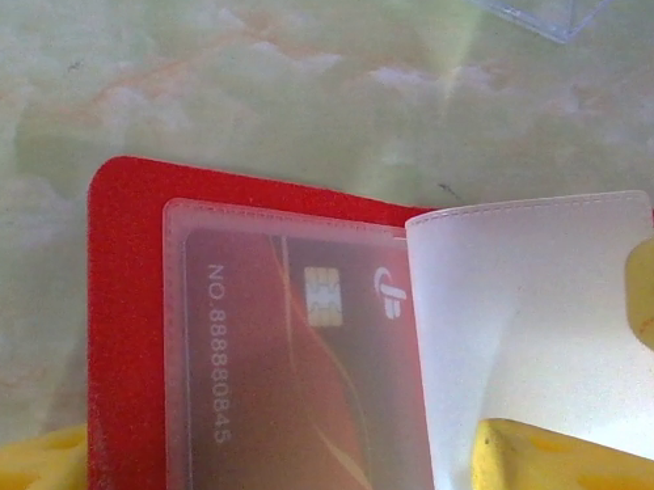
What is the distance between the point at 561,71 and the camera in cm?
15.3

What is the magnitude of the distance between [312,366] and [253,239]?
24 millimetres

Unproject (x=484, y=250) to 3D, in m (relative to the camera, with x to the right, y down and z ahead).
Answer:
(0.032, 0.001, 0.107)

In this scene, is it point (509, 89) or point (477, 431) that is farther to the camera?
point (509, 89)

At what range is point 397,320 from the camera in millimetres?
101

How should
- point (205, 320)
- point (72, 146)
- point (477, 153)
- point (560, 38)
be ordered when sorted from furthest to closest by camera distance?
point (560, 38) → point (477, 153) → point (72, 146) → point (205, 320)

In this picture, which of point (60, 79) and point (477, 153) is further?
point (477, 153)

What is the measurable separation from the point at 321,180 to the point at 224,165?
0.022 meters

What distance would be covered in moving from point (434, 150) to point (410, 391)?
0.205 feet

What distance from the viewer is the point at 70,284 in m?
0.096

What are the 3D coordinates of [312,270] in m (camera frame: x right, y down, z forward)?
(-0.003, 0.005, 0.093)

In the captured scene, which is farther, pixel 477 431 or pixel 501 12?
pixel 501 12

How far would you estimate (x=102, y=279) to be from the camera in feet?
0.232

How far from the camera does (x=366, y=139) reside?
126 millimetres

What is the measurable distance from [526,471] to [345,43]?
10.3 centimetres

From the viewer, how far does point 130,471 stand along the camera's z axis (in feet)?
0.223

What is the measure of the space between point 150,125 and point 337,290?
5.4 cm

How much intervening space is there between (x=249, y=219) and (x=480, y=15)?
0.339 feet

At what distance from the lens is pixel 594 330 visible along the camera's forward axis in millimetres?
116

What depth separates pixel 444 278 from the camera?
0.104 metres

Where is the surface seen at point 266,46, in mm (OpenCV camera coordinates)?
(-15, -47, 123)

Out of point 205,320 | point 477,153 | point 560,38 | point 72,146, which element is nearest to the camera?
point 205,320

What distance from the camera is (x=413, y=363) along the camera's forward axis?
10.1cm
